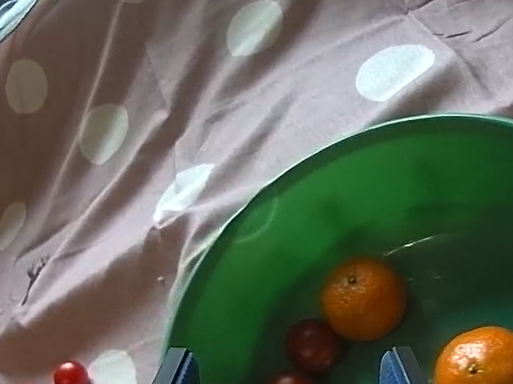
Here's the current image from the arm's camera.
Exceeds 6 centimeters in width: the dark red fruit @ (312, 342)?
No.
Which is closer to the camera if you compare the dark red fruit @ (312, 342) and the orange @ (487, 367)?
Depth-wise, of the dark red fruit @ (312, 342) and the orange @ (487, 367), the nearer is the orange.
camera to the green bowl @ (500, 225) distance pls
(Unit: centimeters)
In camera coordinates, the green bowl @ (500, 225) has a depth of 22.9 centimeters.
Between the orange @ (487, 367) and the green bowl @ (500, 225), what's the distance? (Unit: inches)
The segment joining the orange @ (487, 367) and the green bowl @ (500, 225) has a length of 3.4 inches.
